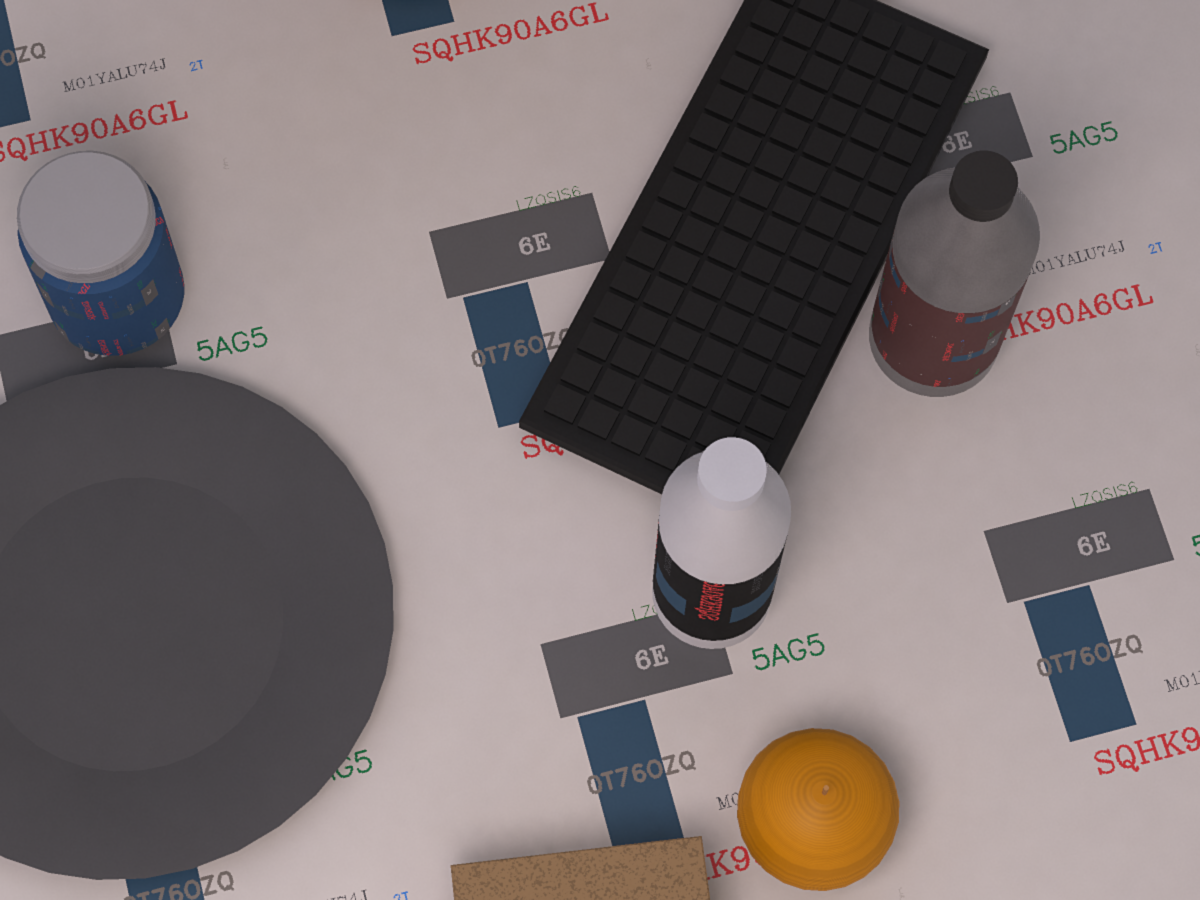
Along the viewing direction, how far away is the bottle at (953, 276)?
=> About 133 centimeters.
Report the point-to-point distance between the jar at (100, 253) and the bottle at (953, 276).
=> About 41 centimeters.
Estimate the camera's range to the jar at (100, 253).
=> About 137 centimeters.
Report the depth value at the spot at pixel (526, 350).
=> About 147 centimeters.
